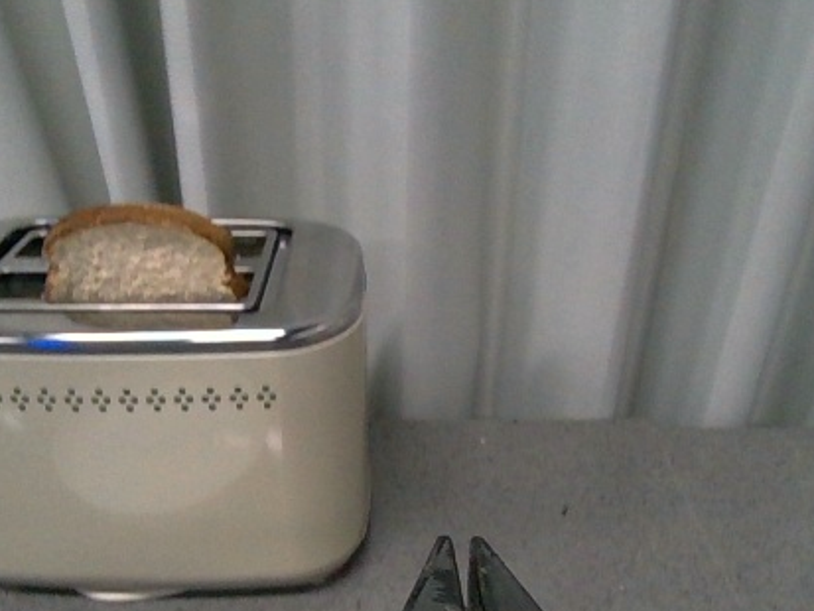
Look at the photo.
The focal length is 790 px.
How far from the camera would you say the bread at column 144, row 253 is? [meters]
0.38
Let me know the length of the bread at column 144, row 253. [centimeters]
9
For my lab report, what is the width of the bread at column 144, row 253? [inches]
2
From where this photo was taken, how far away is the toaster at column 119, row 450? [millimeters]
400
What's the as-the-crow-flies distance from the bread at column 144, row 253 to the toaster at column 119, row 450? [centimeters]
10
